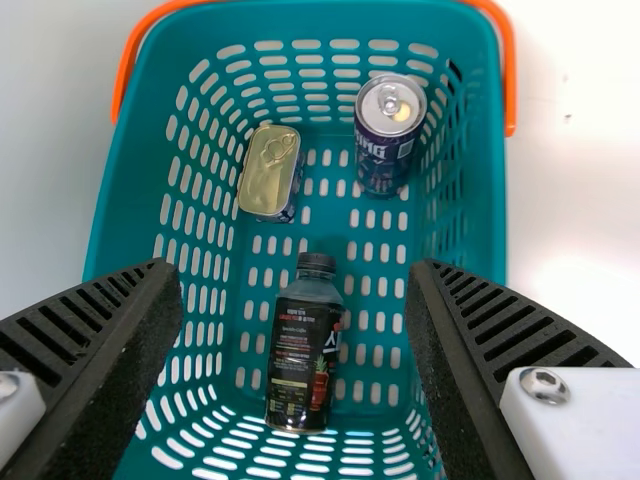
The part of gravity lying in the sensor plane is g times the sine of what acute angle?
~15°
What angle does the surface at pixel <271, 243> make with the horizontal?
~2°
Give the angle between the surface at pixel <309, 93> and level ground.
~81°
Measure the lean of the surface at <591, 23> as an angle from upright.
~90°
